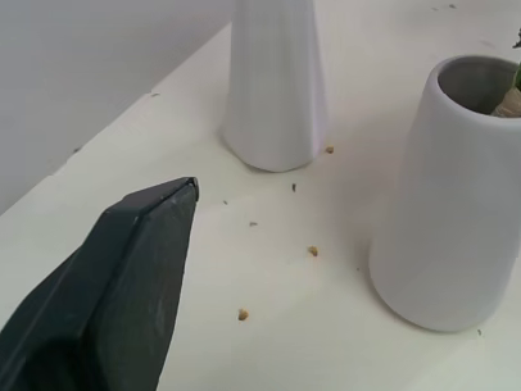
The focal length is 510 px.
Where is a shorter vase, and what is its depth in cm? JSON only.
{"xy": [457, 194], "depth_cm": 22.5}
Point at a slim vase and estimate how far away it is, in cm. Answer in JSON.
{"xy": [276, 60], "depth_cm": 32.3}
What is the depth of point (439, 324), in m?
0.28
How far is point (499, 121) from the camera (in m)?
0.20
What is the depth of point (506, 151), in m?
0.21
